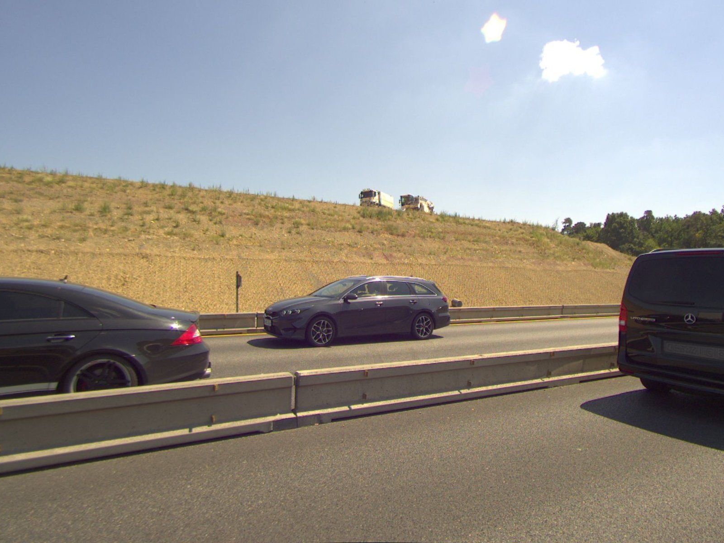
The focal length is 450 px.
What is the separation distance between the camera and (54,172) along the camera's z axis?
151 ft

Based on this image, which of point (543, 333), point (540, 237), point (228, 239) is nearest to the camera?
point (543, 333)

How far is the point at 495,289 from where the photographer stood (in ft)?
155

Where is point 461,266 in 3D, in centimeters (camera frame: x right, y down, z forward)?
(1122, -58, 4971)

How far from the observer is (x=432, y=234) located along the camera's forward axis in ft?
202

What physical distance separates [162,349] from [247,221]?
45923mm

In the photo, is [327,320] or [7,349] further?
[327,320]

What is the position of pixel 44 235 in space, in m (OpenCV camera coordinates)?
(-23.13, -2.48, 33.28)

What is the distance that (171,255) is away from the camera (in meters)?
35.7

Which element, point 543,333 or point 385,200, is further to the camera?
point 385,200

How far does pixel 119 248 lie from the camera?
34.4 m

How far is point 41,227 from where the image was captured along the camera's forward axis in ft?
124

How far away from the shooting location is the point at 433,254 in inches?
1984

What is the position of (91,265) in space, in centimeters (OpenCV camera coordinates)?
(-1890, -39, 3180)

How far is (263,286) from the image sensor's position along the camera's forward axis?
35574 mm

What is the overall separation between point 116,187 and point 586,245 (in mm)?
71799

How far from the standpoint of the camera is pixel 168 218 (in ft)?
147

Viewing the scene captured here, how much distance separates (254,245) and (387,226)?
22.7 metres

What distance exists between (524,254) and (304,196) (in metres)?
30.5

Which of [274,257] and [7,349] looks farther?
[274,257]

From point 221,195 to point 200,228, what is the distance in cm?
871

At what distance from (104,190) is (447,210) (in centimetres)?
4744

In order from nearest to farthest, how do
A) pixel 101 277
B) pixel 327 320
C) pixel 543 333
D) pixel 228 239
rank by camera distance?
1. pixel 327 320
2. pixel 543 333
3. pixel 101 277
4. pixel 228 239
